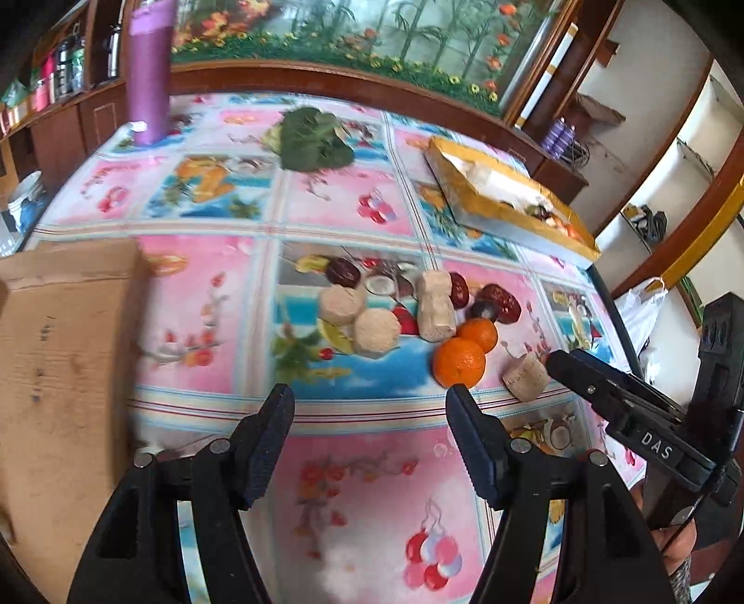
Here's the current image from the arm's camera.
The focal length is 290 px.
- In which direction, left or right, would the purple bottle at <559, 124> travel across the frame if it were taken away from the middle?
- right
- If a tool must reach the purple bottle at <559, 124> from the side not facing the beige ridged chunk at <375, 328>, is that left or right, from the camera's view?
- right
